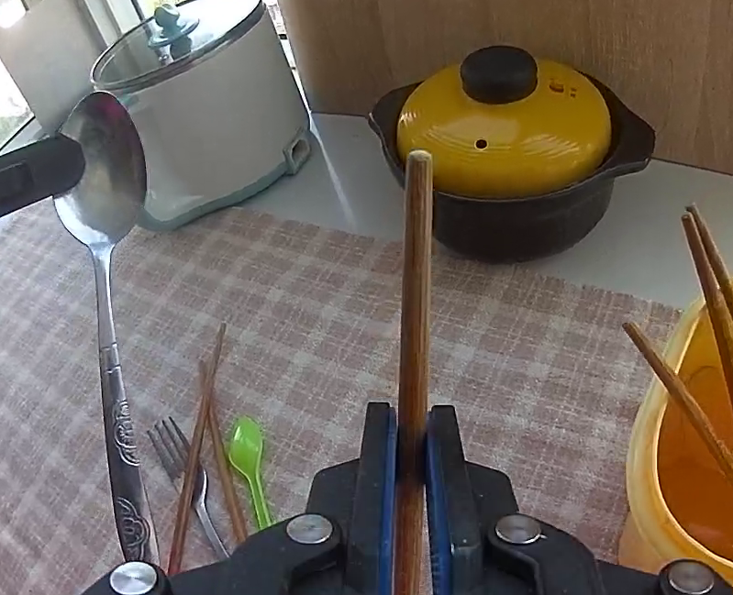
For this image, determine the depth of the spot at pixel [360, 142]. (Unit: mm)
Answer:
515 mm.
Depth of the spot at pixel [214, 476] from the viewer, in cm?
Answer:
33.6 cm.
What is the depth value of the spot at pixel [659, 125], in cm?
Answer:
38.8 cm.
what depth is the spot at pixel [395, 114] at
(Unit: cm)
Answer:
39.4 cm.
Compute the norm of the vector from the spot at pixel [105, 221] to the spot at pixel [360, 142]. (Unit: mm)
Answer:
363 mm.
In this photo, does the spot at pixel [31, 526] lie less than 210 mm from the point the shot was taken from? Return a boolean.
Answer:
False
